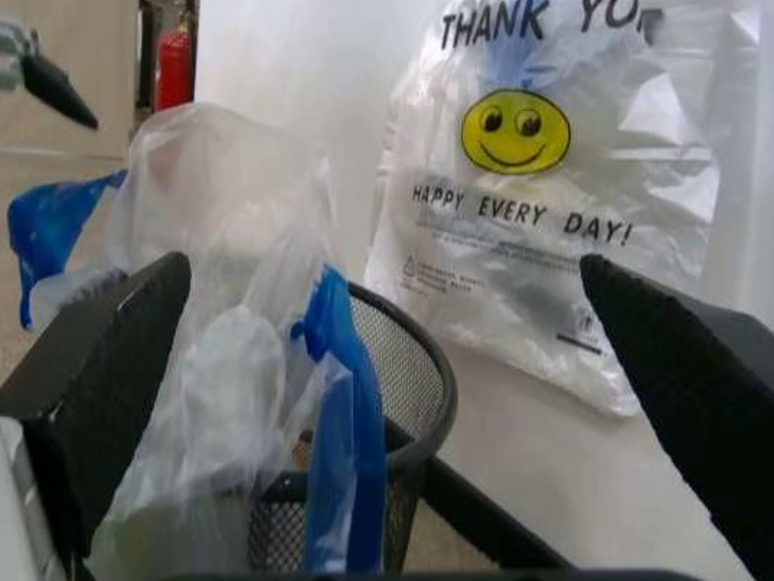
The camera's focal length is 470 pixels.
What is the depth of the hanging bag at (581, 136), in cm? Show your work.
Actual size: about 31.8 cm
Edge pixels: (411, 62), (716, 196)
Size in the image = sqrt((716 - 411)^2 + (196 - 62)^2) = 333 px
Depth = focal length * actual size / size in the image = 470 * 31.8 / 333 = 44.9 cm
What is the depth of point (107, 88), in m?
2.252
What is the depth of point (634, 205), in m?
0.376
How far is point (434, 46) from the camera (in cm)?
53.5
